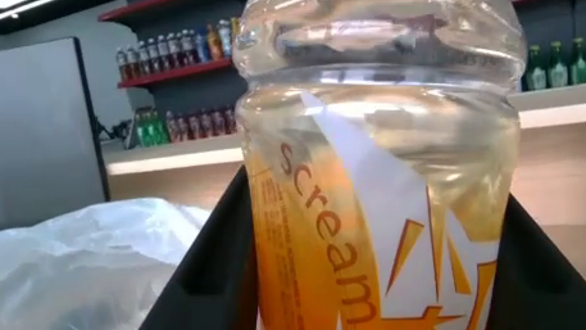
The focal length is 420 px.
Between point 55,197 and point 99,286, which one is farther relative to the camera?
point 55,197

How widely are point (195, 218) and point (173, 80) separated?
1971mm

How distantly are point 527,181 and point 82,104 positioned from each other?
0.68m

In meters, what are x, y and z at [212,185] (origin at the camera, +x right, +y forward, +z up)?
(-0.141, 0.755, -0.037)

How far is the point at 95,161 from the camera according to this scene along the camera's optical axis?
0.70m

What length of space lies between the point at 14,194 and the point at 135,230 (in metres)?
0.33

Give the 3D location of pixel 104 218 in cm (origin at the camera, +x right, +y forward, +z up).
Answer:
(-23.0, 53.2, -6.7)

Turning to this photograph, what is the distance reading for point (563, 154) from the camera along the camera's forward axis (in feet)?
1.64

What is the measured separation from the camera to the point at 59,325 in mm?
521

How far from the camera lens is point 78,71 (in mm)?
709

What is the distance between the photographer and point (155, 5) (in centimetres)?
218.0

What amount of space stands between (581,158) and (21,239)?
2.181 feet

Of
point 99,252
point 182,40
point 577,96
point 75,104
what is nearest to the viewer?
point 577,96

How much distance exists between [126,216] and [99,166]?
0.20 m

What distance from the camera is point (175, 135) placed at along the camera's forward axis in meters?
2.21

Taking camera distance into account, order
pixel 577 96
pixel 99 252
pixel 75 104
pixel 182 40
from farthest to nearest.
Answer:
pixel 182 40 > pixel 75 104 > pixel 99 252 > pixel 577 96

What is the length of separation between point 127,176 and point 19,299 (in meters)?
0.35

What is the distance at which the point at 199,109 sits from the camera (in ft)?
7.71

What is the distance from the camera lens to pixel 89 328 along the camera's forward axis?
531 mm

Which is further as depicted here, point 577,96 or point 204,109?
point 204,109

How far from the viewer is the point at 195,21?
2.21 m

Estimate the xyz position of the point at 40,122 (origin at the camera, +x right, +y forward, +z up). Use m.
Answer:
(-0.409, 0.719, 0.068)

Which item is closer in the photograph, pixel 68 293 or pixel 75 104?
pixel 68 293
